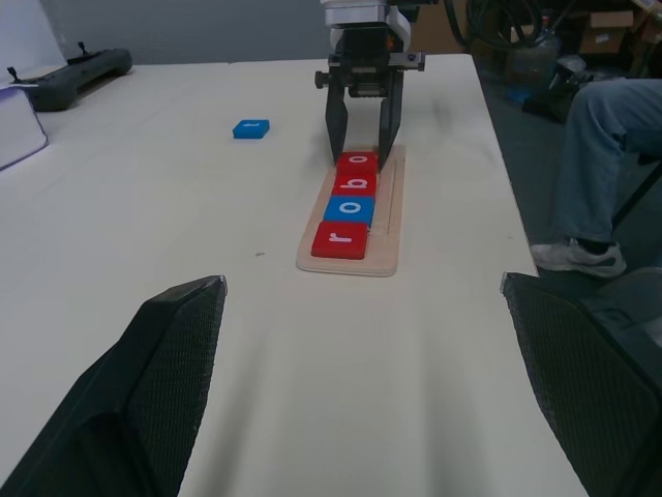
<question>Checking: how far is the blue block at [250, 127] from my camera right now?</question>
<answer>About 42.5 cm.</answer>
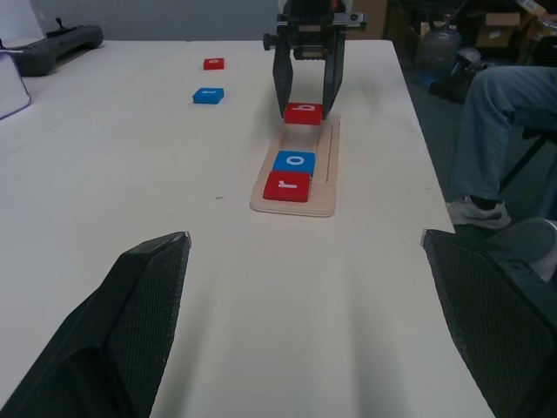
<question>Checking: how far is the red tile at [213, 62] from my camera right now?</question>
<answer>About 52.9 cm.</answer>
